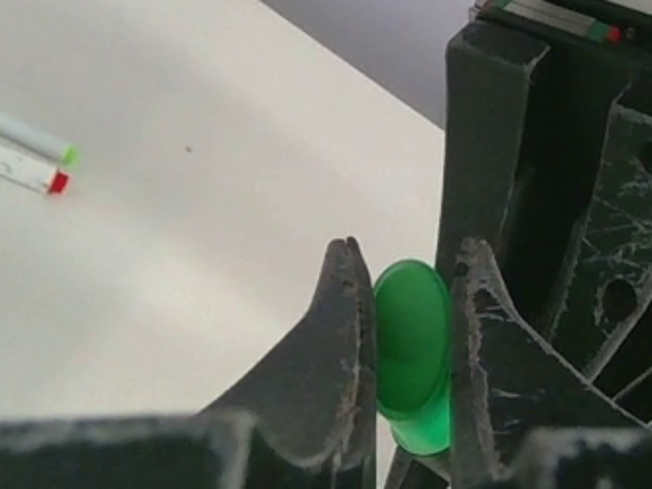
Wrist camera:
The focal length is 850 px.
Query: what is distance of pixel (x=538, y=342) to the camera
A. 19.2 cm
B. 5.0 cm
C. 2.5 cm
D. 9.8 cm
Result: D
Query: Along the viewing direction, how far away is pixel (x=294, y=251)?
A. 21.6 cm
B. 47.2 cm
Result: B
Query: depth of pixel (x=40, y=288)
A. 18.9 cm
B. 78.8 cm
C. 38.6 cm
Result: C
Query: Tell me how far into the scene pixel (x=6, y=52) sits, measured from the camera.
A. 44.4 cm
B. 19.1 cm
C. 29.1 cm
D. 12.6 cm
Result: A
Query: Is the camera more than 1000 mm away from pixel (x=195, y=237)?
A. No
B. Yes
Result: A
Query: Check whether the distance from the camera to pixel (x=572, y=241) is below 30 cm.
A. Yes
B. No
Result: A
